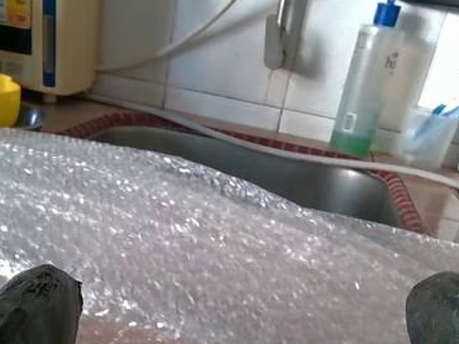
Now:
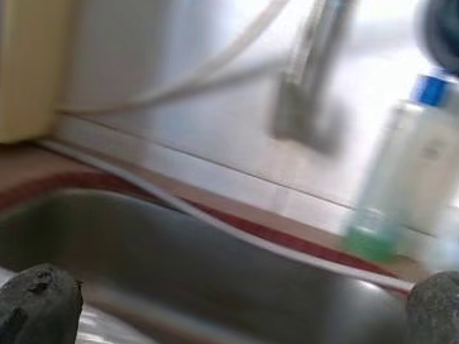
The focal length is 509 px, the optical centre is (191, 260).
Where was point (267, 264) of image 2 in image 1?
[273, 166]
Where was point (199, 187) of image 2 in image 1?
[213, 118]
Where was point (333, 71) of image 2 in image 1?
[310, 9]
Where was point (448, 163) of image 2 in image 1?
[406, 72]
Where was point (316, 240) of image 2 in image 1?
[310, 146]
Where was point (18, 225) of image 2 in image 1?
hidden
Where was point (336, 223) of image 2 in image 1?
[324, 131]
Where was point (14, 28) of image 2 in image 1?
[66, 5]
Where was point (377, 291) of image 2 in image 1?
[359, 174]
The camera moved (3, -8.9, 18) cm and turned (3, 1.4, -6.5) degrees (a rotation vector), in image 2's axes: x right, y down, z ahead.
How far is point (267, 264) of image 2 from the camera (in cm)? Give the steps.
Same point in image 1: (273, 166)
Lens distortion: small
Corrected for the turn = (273, 166) rotated by (-3, -1.4, 6.5) degrees = (268, 203)
Shift in y = 203 − 264 = -61 px
Pixels from centre = 203 − 260 = -57 px
Depth = (focal length × move down − pixels from centre × move ahead) / shift = (509 × (-8.9) − (-57) × 18) / (-61) = (-4530.1 − (-1026)) / (-61) = -3504.1 / (-61) = 57.4 cm
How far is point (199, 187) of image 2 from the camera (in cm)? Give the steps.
Same point in image 1: (213, 118)
Lens distortion: small
Corrected for the turn = (213, 118) rotated by (-3, -1.4, 6.5) degrees = (215, 149)
Shift in y = 149 − 187 = -38 px
Pixels from centre = 149 − 260 = -111 px
Depth = (focal length × move down − pixels from centre × move ahead) / shift = (509 × (-8.9) − (-111) × 18) / (-38) = (-4530.1 − (-1998)) / (-38) = -2532.1 / (-38) = 66.6 cm
